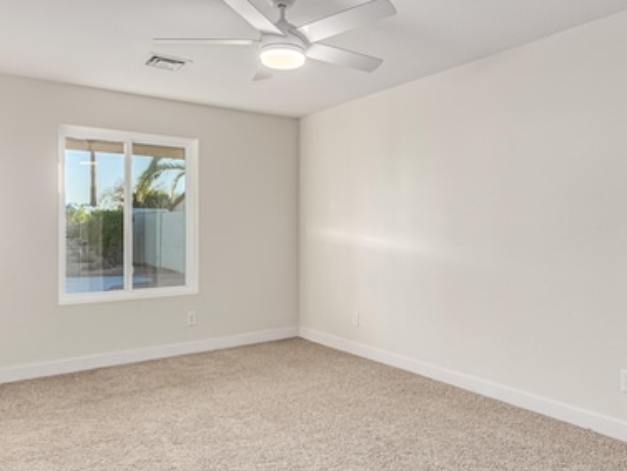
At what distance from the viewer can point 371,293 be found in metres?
4.96

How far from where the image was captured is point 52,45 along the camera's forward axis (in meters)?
3.63

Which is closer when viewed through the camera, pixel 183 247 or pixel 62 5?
pixel 62 5

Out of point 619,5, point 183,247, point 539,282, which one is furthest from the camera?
point 183,247

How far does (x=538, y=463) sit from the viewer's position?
2827 millimetres

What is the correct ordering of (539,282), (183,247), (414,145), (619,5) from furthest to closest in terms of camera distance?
(183,247) → (414,145) → (539,282) → (619,5)

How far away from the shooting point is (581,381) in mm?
3330

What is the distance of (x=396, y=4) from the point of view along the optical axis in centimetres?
295

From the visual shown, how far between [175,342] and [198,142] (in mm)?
1871

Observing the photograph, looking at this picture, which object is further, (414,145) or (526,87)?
(414,145)

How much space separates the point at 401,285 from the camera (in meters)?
4.62

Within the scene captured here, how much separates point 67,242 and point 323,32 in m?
3.14

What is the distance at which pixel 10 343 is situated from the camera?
442 centimetres

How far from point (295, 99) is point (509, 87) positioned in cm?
202

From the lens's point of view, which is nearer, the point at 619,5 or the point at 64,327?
the point at 619,5

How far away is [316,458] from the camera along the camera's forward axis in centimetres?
292

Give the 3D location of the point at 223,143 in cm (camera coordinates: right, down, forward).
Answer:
(-87, -89, 543)

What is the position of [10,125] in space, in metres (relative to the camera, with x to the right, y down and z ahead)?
(-2.33, -0.85, 4.35)

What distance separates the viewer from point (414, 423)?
11.2 feet

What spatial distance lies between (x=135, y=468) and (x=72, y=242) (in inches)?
99.3

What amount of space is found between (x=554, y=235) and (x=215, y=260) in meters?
3.15

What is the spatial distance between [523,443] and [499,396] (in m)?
0.73

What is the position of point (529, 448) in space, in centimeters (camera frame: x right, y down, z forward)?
(117, 115, 301)
